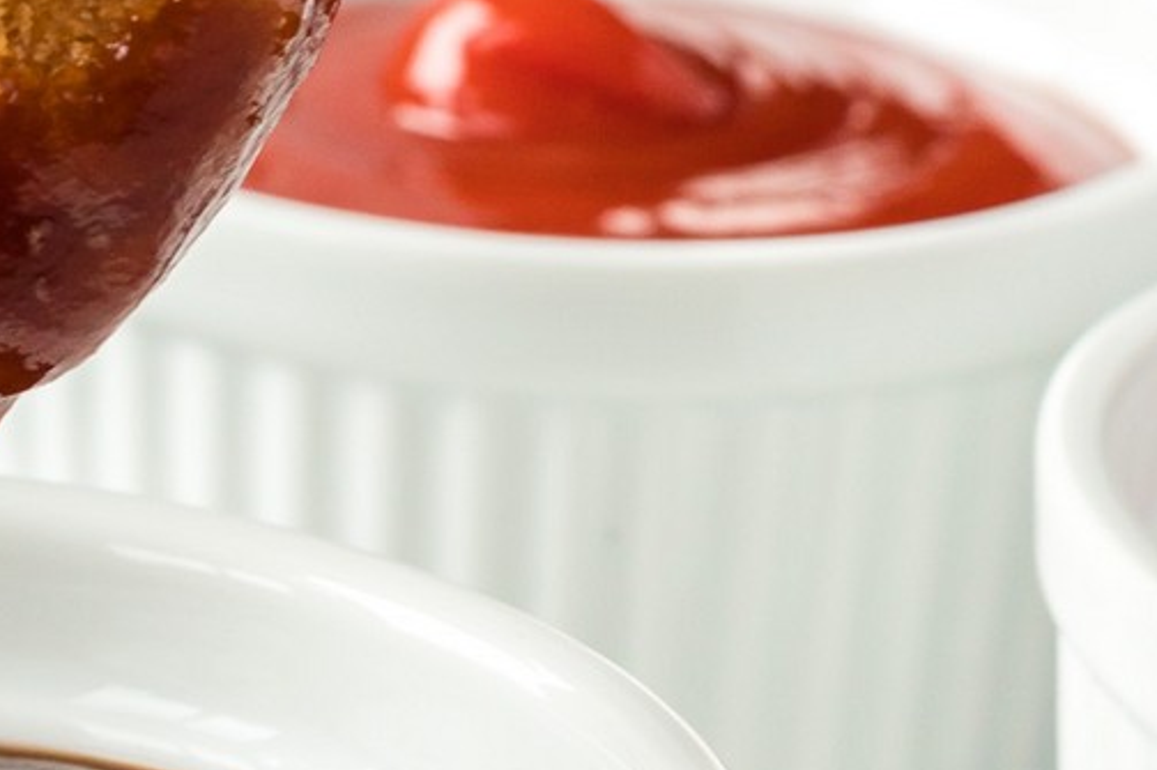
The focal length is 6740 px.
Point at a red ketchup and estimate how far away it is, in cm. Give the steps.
Pixel: (652, 118)
Edge pixels: (286, 111), (1123, 148)
Size in the image = sqrt((1123 - 286)^2 + (148 - 111)^2) = 838 px
Actual size ≈ 5.3 cm
Distance = focal length * actual size / size in the image = 6740 * 5.3 / 838 = 42.6 cm
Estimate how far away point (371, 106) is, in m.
0.43
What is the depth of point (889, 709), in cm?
40.8
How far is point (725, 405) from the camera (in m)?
0.40
